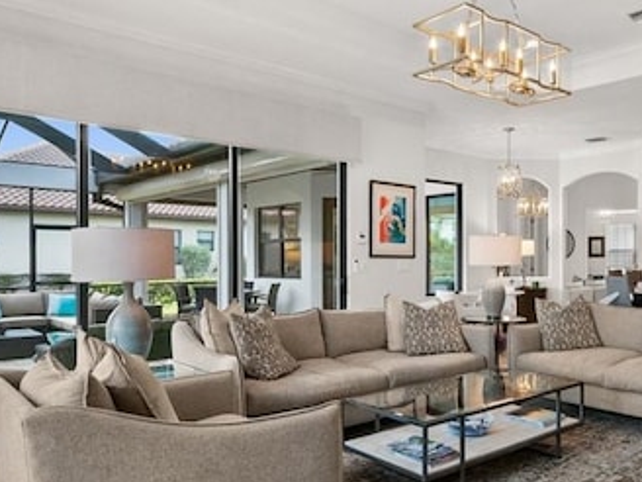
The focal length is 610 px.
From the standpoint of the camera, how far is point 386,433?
11.2ft

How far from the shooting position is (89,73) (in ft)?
15.7

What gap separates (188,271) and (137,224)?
0.59 metres

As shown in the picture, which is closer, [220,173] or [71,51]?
[71,51]

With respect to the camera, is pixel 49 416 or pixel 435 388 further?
pixel 435 388

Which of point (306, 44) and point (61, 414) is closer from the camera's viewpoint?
point (61, 414)

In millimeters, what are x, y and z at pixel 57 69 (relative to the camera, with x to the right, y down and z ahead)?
(-1767, -1181, 4657)

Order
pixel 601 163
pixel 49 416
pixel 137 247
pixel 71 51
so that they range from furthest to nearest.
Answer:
pixel 601 163, pixel 71 51, pixel 137 247, pixel 49 416

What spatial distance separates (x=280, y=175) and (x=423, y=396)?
3.45 m

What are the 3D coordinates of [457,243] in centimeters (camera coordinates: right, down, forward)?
(218, 5, 943)

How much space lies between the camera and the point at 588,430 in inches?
151

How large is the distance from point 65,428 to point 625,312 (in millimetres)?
4135

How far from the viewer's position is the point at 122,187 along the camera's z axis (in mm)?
5350

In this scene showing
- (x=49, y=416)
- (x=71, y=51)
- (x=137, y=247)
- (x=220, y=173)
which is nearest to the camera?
(x=49, y=416)

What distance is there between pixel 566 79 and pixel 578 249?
600cm

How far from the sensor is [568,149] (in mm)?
8526

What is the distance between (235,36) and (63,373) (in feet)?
10.1

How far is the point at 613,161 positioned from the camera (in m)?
8.22

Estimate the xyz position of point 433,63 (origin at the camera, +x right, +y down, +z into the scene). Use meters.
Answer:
(0.68, -1.05, 3.58)

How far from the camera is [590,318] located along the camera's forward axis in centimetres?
467

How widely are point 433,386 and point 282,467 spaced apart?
1.70 m

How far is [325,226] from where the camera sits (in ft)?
21.6

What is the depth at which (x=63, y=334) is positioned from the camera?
16.5ft
